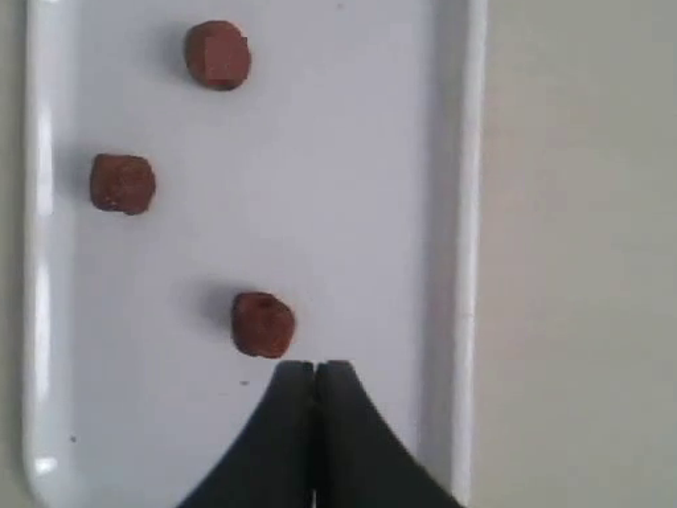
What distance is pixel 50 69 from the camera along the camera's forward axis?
28.1cm

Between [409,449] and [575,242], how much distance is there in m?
0.10

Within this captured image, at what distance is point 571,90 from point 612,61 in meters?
0.02

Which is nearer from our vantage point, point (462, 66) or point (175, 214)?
point (462, 66)

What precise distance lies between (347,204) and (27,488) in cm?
20.4

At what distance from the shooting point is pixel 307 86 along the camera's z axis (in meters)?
0.26

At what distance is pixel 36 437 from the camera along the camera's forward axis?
0.981ft

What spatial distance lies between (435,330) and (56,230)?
0.17 meters

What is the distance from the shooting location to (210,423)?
0.28 meters

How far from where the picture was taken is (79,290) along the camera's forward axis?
28.9 centimetres

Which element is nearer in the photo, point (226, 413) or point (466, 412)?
point (466, 412)

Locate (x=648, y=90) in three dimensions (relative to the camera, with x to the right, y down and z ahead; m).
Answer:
(0.106, -0.056, 0.228)

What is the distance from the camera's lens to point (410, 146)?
248mm

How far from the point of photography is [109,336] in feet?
0.94

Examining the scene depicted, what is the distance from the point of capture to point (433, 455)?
0.25m

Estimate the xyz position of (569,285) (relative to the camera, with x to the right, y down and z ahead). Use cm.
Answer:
(8.2, 1.1, 23.8)

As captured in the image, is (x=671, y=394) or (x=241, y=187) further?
(x=241, y=187)

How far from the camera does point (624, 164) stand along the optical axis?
0.23 meters

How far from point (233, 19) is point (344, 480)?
0.22 metres

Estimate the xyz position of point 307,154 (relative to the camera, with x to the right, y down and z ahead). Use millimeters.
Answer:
(-12, -40, 258)

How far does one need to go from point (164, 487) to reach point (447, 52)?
215mm
